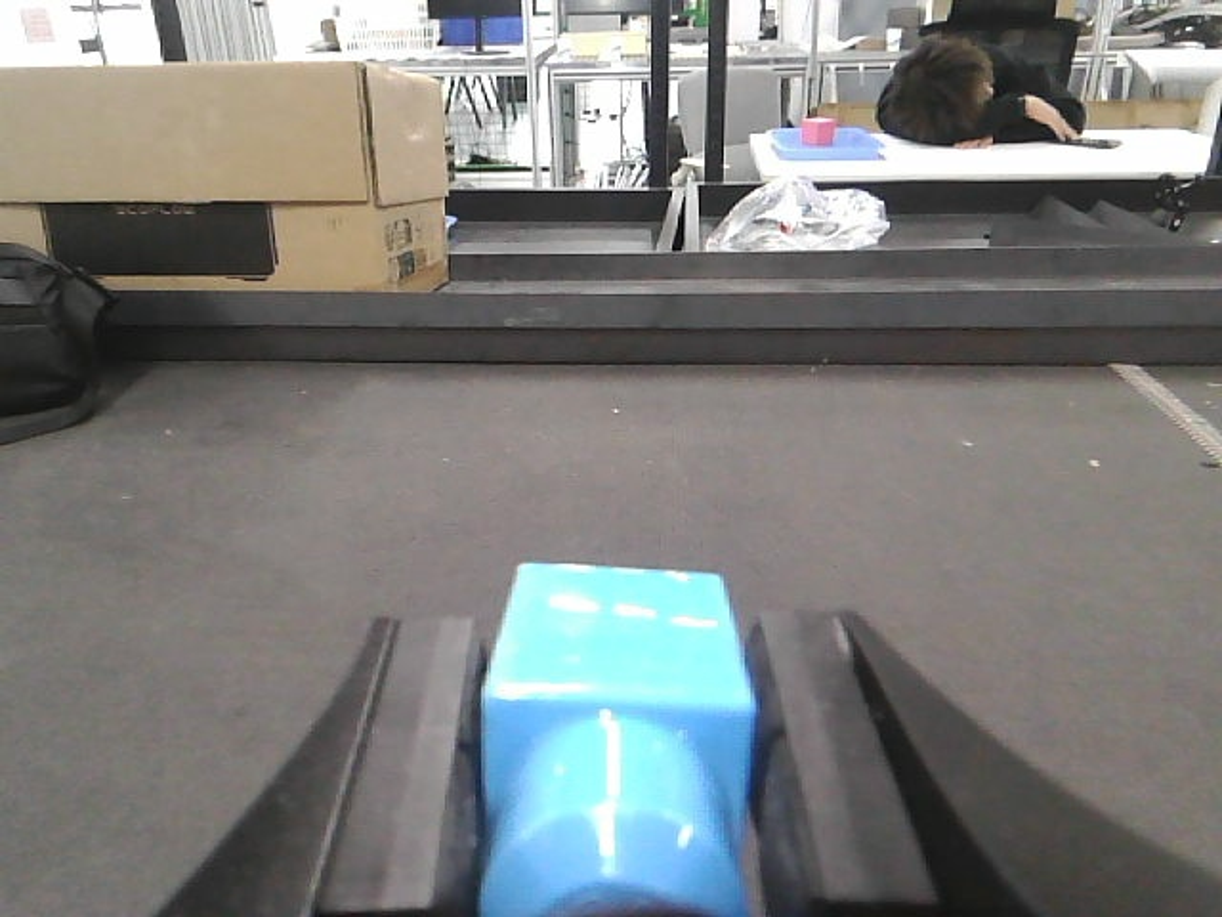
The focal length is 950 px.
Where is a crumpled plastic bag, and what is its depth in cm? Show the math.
Position in the image: (793, 214)
Endpoints: (730, 213), (886, 213)
Apparent size = 886 - 730 = 156 px
Actual size ≈ 25.0 cm
Distance = focal length · actual size / apparent size = 950 · 25.0 / 156 = 152.2 cm
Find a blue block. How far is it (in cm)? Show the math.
Position in the image: (611, 669)
Endpoints: (479, 739), (754, 742)
Apparent size = √((754 - 479)² + (742 - 739)²) = 275 px
Actual size ≈ 2.7 cm
Distance = focal length · actual size / apparent size = 950 · 2.7 / 275 = 9.3 cm
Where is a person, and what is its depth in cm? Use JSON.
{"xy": [965, 86], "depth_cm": 199.7}
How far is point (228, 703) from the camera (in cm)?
53.7
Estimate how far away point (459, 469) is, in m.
0.774
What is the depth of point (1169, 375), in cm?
89.0
